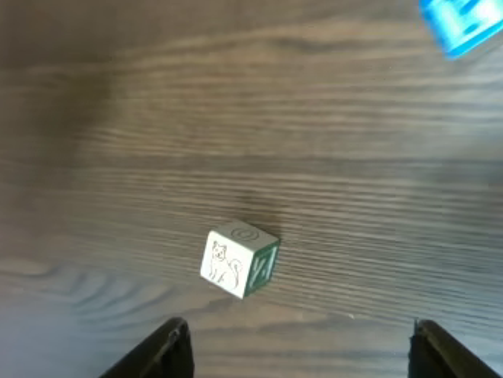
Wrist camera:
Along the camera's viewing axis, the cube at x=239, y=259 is 25.5 centimetres out.
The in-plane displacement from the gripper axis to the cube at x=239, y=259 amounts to 3.3 centimetres to the left and 7.7 centimetres down.
